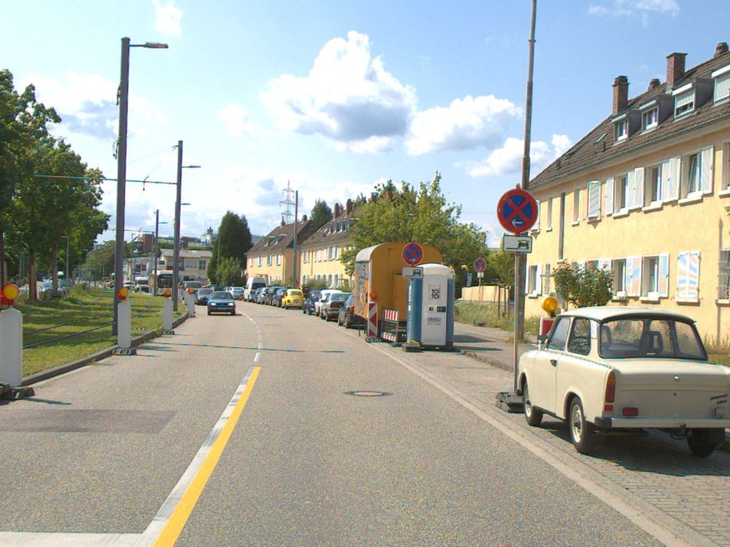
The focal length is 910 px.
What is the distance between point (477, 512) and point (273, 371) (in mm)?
11732

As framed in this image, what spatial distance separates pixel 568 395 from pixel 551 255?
3188 cm

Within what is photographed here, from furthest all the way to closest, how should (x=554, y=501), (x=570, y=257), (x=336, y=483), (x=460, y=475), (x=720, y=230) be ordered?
(x=570, y=257) → (x=720, y=230) → (x=460, y=475) → (x=336, y=483) → (x=554, y=501)

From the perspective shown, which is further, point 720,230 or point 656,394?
point 720,230

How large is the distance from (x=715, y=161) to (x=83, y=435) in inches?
844

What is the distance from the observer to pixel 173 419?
445 inches

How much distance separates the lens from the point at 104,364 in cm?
1896

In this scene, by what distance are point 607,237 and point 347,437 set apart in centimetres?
2625

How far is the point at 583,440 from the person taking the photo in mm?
9127

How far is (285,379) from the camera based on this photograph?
16.3 metres

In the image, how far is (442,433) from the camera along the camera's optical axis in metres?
10.3

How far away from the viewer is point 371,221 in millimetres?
77775

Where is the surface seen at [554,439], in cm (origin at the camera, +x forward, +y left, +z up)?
(994, -208, -173)

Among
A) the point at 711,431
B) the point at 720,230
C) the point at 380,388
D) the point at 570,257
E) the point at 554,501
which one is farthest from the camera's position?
the point at 570,257

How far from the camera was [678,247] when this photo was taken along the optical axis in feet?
93.2

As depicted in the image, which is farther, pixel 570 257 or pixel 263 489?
pixel 570 257

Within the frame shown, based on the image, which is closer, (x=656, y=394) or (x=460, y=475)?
(x=460, y=475)

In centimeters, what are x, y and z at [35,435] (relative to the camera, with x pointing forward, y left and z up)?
(960, 348, -163)

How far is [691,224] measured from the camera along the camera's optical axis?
2761cm

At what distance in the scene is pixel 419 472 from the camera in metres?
8.02

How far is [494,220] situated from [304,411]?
3.61m

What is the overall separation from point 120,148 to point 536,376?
1991cm

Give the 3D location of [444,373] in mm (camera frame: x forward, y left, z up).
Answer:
(18144, -1577, -1899)
